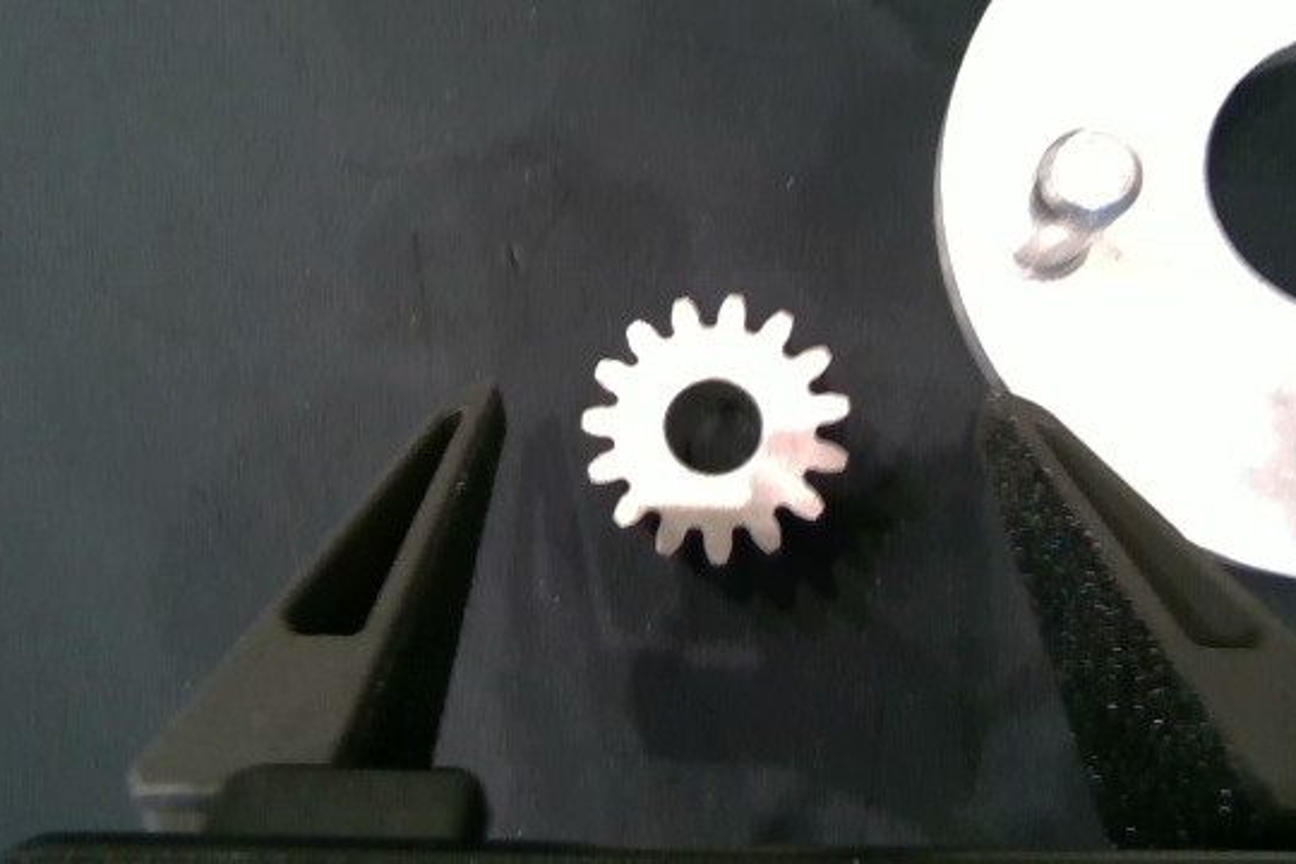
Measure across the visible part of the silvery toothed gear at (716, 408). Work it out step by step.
Actual size ≈ 3.8 cm
Edges: (716, 322), (716, 562)
Size in pixels = 562 − 322 = 240 px
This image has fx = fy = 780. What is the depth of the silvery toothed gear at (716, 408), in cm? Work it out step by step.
Distance = focal length × actual size / size in pixels = 780 × 3.8 / 240 = 12.3 cm
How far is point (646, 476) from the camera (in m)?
0.124
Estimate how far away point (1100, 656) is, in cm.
8.7
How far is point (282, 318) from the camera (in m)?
0.159
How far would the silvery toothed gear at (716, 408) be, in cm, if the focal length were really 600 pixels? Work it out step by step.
Distance = focal length × actual size / size in pixels = 600 × 3.8 / 240 = 9.5 cm
